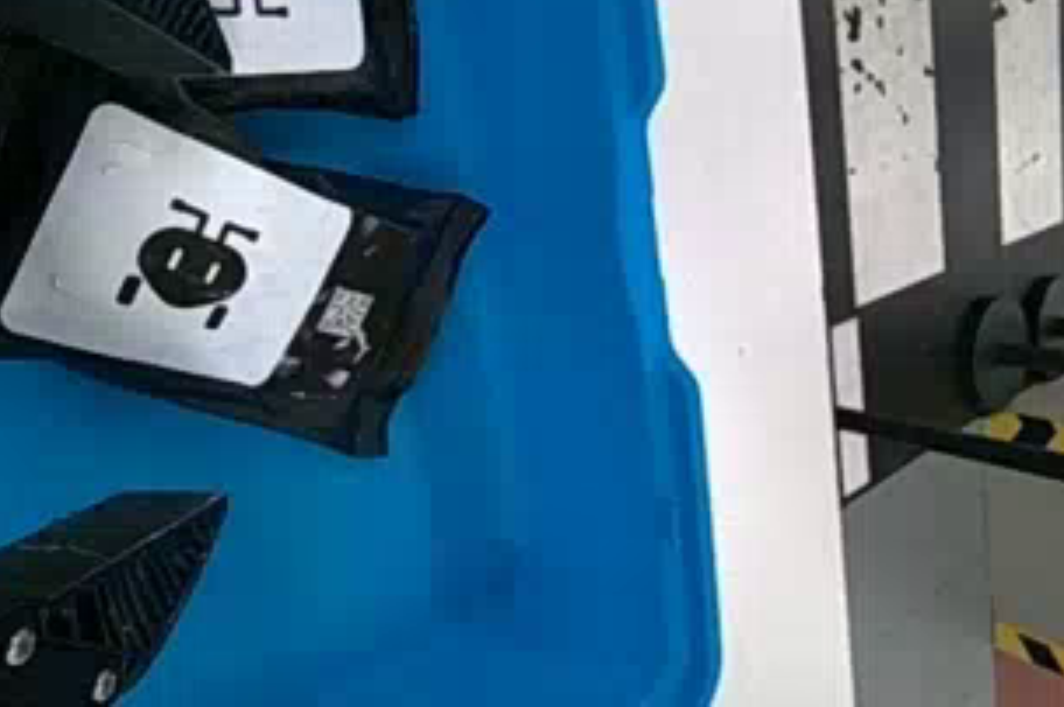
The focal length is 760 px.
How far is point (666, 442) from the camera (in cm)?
23.6
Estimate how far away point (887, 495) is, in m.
1.863
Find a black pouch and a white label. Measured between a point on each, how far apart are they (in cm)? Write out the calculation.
Black pouch: pixel (229, 281), depth ≈ 18.6 cm
White label: pixel (183, 250), depth ≈ 17.8 cm
Offset in the image plane ≈ 1.1 cm
Depth offset = 18.6 - 17.8 = 0.8 cm
Straight-line distance = √(offset in the image plane² + depth offset²) = √(1.1² + 0.8²) = 1.4 cm
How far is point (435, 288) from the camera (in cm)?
23.3
